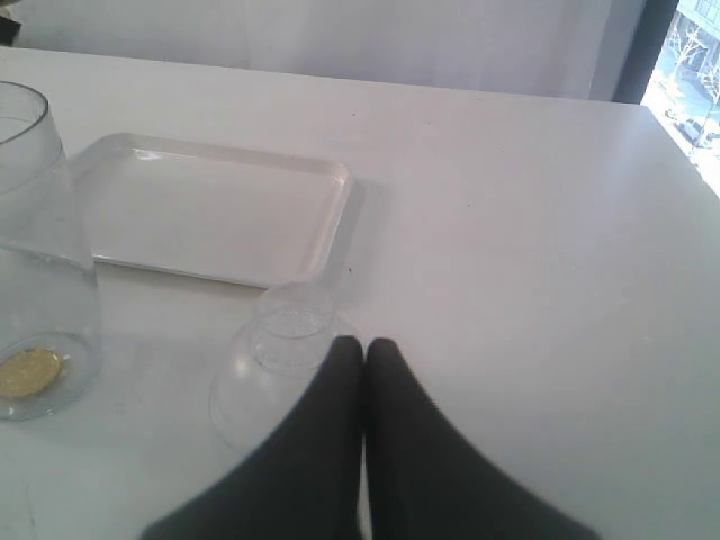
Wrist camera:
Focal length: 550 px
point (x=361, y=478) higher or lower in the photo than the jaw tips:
Lower.
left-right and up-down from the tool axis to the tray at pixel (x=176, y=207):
15 cm left / 6 cm down.
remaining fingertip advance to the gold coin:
14 cm.
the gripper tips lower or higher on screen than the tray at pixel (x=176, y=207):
Lower.
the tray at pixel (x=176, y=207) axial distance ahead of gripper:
34 cm.
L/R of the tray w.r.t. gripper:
Left.
